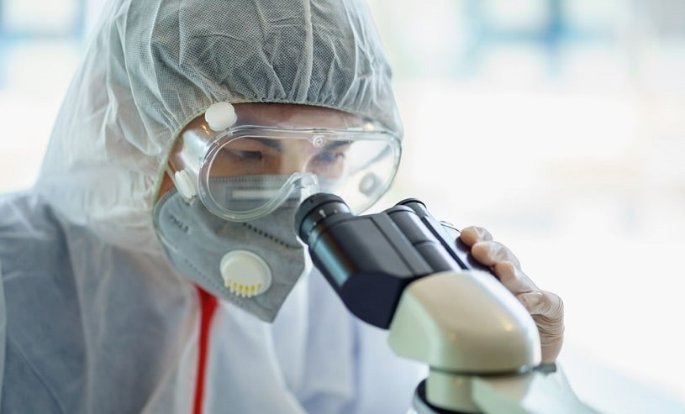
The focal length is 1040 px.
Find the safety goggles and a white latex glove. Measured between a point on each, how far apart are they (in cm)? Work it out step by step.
Safety goggles: at (279, 163), depth: about 74.7 cm
White latex glove: at (520, 289), depth: about 68.2 cm
Gap across the image: about 18.3 cm
Depth gap = 74.7 - 68.2 = 6.5 cm
Total distance = sqrt(gap across the image^2 + depth gap^2) = sqrt(18.3^2 + 6.5^2) = 19.4 cm
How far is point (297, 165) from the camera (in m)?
0.750
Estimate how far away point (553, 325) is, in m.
0.715
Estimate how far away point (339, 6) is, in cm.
75.8
